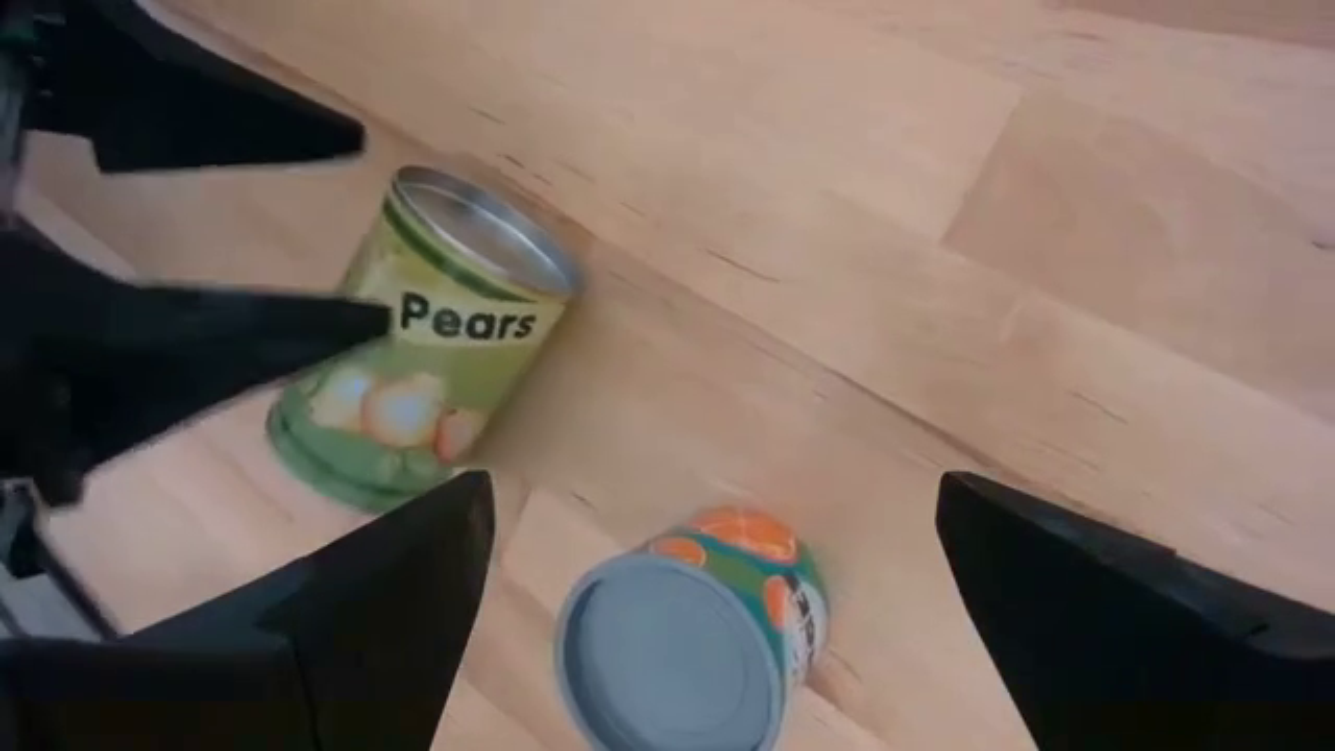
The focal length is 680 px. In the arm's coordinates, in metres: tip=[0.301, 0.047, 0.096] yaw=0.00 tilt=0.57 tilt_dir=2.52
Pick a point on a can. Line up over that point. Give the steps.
Can: at (378, 420)
Going straight down, the gripper lands at: (861, 432)
Offset right in the picture ~ -0.126 m
Offset up in the picture ~ 0.004 m
Picture right, in the arm's axes = (cos(yaw), sin(yaw)) = (cos(0.00), sin(0.00)) = (1.000, 0.000)
Picture up, in the arm's axes = (-sin(yaw), cos(yaw)) = (0.000, 1.000)
Move = offset right * picture right + offset up * picture up = -0.126 * (1.000, 0.000) + 0.004 * (0.000, 1.000) = (-0.126, 0.004) m
Goal = tip + move = (0.301, 0.047) + (-0.126, 0.004) = (0.175, 0.051) m
Length of the move = sqrt((-0.126)**2 + 0.004**2) = 0.126 m
Lined up before moving (within 0.02 m)? 0.126 >= 0.02, so no
